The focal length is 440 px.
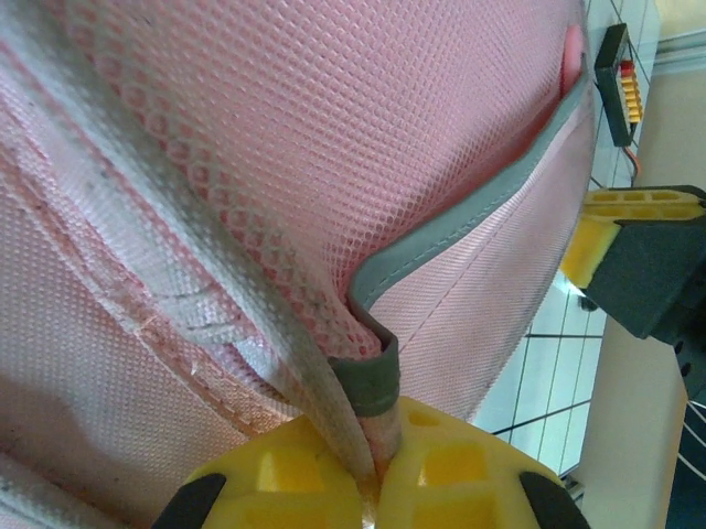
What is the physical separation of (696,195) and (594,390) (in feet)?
2.03

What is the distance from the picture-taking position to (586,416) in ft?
2.19

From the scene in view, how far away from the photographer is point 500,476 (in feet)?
0.23

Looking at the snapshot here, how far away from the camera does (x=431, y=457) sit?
77 millimetres

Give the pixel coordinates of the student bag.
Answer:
(331, 165)

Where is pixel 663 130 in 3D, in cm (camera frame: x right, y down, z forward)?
(51.2, -22.4, 70.8)

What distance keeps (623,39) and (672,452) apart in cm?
58.5

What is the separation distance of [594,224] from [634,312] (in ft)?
0.14

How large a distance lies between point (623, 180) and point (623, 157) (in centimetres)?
3.6

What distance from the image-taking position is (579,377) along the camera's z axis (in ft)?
2.03

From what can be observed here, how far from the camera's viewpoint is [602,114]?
0.54m

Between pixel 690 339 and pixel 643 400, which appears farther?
pixel 643 400

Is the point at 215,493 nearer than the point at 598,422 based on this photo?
Yes

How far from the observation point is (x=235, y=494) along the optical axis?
0.07m

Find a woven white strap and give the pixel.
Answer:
[166, 255]

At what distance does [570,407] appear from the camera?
0.61m

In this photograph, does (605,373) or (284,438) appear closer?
(284,438)

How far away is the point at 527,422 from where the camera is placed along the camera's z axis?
49.8 centimetres

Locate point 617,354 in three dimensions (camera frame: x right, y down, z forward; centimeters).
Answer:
(43.2, 14.2, 70.1)
